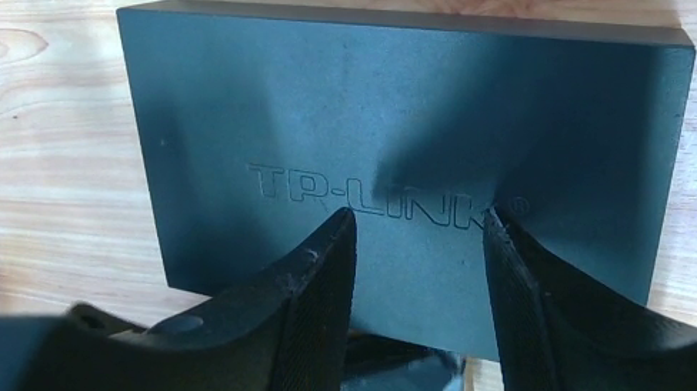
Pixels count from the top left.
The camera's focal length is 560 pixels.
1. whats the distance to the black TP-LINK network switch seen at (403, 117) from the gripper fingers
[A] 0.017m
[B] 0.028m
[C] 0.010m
[B]
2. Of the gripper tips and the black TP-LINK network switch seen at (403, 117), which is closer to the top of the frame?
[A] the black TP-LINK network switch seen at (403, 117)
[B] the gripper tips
[A]
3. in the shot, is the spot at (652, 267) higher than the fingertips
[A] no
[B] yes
[A]
